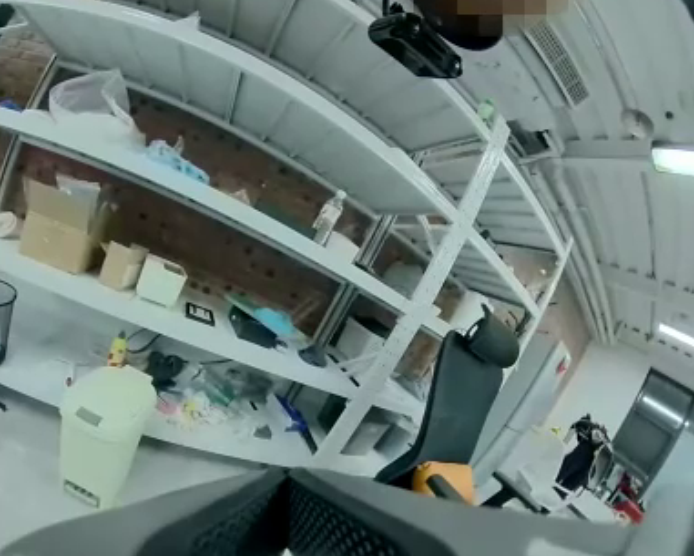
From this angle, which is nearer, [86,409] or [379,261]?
[86,409]

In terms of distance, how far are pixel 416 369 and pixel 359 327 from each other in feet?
2.564

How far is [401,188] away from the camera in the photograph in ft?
3.582

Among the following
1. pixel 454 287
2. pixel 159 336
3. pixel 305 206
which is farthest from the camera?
pixel 454 287

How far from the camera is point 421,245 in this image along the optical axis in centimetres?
171.8

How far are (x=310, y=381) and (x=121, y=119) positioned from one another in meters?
1.100

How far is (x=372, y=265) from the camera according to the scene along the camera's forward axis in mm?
1643

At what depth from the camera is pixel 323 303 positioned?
158.6cm

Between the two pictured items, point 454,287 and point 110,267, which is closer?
point 110,267

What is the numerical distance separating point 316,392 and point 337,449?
1.625 feet

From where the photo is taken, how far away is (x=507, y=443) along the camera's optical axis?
2.017 m

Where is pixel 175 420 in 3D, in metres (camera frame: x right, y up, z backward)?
(-0.620, -0.523, -0.793)

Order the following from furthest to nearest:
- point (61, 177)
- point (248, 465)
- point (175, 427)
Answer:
point (248, 465), point (175, 427), point (61, 177)

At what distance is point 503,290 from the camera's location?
1588 mm

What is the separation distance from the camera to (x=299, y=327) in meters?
1.546

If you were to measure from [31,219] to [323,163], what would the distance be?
112.8cm

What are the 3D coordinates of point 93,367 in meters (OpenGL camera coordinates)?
(-0.994, -0.328, -0.753)

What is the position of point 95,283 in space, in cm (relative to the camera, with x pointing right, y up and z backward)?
(-76.2, 1.5, -62.7)

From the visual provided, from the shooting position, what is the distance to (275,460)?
947mm

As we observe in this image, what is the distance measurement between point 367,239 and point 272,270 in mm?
552

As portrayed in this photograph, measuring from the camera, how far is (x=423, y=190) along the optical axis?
101.3 centimetres

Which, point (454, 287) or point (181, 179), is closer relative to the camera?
point (181, 179)

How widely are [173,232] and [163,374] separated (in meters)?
0.689
